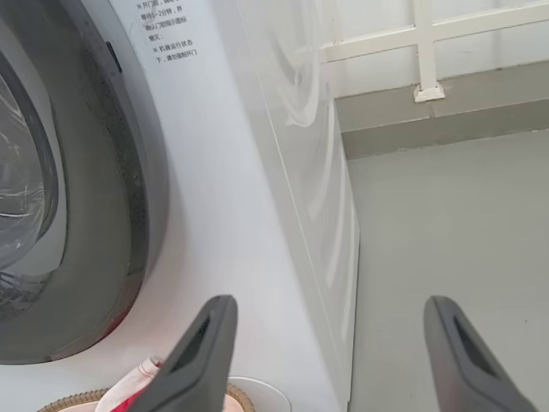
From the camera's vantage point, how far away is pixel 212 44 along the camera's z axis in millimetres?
334

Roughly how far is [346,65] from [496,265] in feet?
2.381

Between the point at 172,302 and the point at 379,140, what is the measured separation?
80.8cm

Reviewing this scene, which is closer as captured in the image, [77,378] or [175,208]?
[175,208]

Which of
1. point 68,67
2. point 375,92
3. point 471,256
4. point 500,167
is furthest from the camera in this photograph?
point 375,92

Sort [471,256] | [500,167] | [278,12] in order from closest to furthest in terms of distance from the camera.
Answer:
[278,12]
[471,256]
[500,167]

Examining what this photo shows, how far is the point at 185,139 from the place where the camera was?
14.79 inches

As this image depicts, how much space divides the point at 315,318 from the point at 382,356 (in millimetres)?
236

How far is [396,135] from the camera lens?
44.89 inches

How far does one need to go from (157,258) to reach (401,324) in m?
0.423

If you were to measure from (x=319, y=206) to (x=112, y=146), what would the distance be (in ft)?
0.914

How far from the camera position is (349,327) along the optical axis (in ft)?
2.153

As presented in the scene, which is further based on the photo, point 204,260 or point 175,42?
point 204,260

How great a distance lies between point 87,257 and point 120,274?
3.1cm

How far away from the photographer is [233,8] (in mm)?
356

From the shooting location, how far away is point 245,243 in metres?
0.422

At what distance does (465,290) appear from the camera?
714 millimetres

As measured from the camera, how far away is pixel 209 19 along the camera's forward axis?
0.326 meters

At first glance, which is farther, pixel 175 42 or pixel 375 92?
pixel 375 92

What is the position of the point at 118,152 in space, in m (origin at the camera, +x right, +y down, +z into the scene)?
(-0.107, -0.036, 0.335)

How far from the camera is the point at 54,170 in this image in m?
0.367

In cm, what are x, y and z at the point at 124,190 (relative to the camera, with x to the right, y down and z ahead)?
(-10.8, -1.0, 35.3)

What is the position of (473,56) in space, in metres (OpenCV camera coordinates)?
(0.537, -0.404, 1.256)
